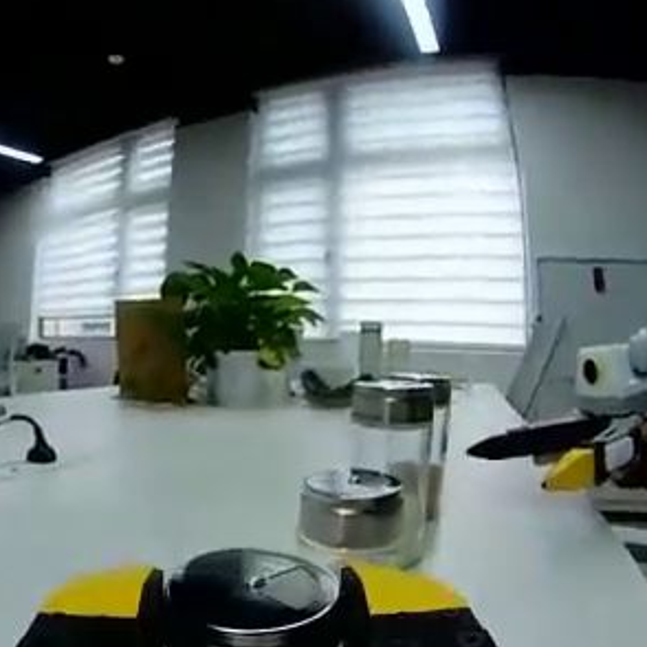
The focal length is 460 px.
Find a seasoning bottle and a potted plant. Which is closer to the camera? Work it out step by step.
Seasoning bottle: at (390, 410), depth ≈ 27.0 cm
Potted plant: at (249, 311), depth ≈ 104.0 cm
Compare the depths: 27.0 < 104.0
Closer to the camera: seasoning bottle
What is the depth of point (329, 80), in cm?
253.5
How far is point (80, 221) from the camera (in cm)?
362.7
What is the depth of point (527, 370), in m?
1.159
